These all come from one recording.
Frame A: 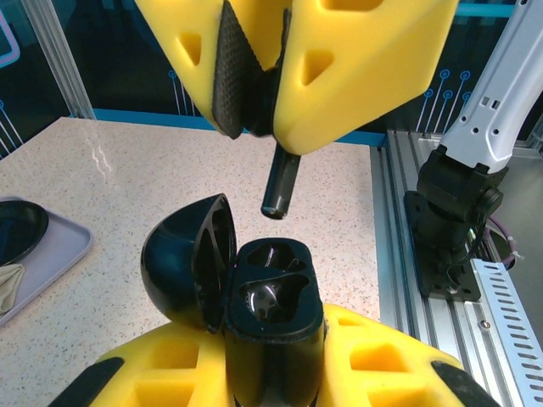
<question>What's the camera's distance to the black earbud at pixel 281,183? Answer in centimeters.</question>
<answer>7.1cm.</answer>
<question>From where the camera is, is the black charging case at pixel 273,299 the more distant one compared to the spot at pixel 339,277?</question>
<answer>No.</answer>
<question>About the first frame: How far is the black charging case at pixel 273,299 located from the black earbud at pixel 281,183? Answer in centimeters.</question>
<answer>2.4cm.</answer>
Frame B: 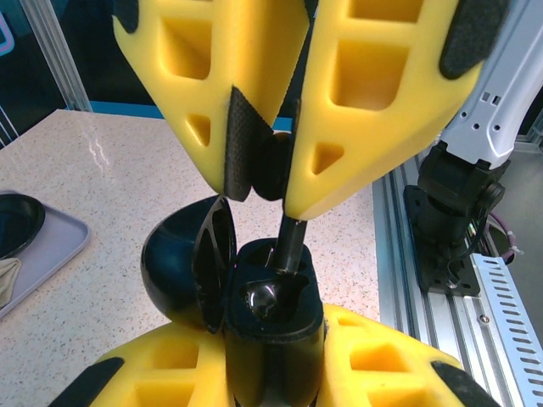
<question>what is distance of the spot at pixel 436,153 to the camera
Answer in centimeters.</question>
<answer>37.6cm.</answer>
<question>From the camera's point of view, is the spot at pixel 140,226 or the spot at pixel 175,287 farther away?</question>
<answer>The spot at pixel 140,226.</answer>
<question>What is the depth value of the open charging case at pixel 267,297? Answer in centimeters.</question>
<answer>6.8cm.</answer>
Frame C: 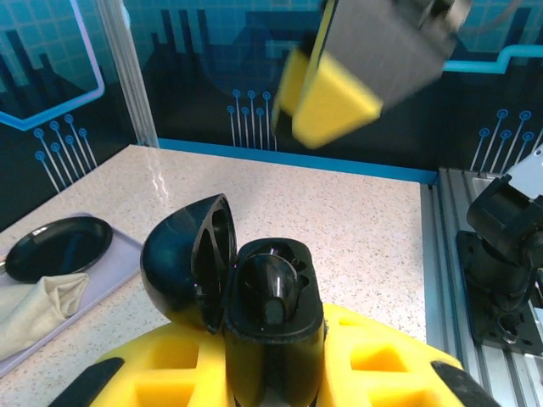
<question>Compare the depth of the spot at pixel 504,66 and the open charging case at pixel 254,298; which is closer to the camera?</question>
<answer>The open charging case at pixel 254,298.</answer>
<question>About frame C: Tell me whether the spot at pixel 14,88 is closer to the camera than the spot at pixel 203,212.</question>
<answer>No.</answer>
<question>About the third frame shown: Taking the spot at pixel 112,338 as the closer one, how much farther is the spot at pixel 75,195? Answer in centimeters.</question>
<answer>26.4cm.</answer>
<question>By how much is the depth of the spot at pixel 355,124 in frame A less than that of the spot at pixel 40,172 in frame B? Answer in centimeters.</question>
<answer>50.9cm.</answer>
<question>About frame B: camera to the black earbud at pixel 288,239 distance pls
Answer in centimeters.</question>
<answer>7.2cm.</answer>
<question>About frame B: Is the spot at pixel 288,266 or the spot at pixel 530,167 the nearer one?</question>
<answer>The spot at pixel 288,266.</answer>
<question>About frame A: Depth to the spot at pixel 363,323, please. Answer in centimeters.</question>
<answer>7.3cm.</answer>
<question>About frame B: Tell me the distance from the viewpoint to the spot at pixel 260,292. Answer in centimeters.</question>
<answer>6.8cm.</answer>
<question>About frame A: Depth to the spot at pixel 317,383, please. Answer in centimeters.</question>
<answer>6.2cm.</answer>
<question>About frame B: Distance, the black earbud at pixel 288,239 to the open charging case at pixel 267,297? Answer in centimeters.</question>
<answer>1.3cm.</answer>
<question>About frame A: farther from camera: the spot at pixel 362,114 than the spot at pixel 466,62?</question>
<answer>No.</answer>
